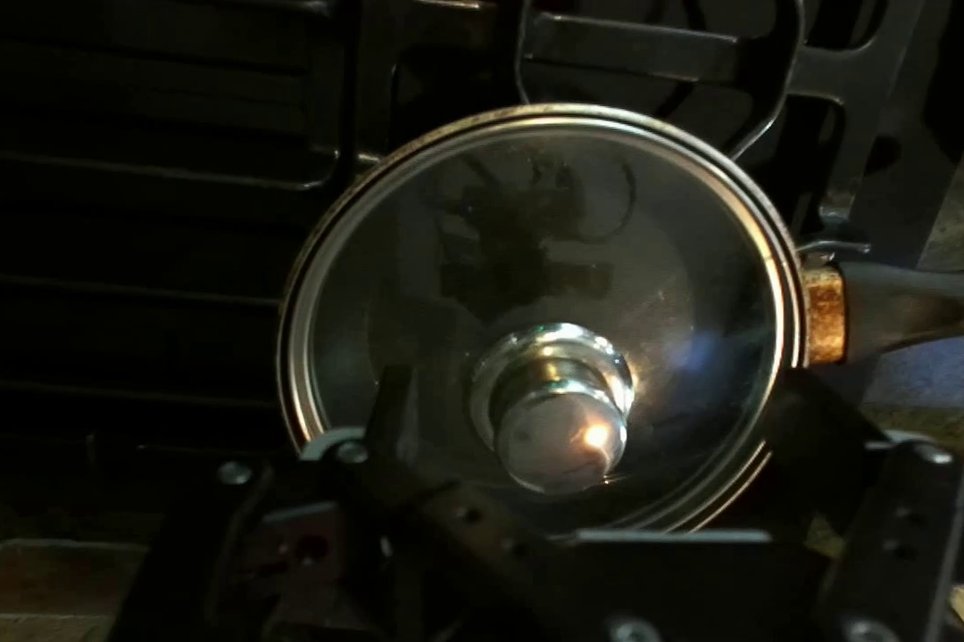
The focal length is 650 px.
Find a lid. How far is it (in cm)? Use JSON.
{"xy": [534, 277], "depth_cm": 25.2}
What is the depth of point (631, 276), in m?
0.254
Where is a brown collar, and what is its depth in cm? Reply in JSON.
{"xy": [826, 316], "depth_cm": 24.4}
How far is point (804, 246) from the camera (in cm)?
27.3
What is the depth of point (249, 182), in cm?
26.1
